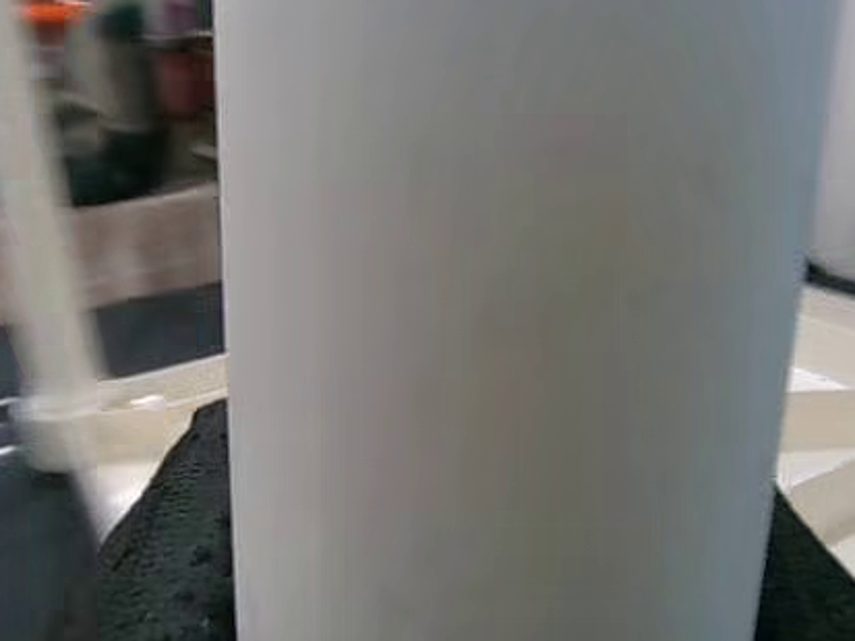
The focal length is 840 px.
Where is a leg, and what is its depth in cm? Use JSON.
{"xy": [518, 325], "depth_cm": 5.7}
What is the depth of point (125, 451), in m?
0.45
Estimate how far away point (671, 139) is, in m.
0.06
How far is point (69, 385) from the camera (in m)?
0.45
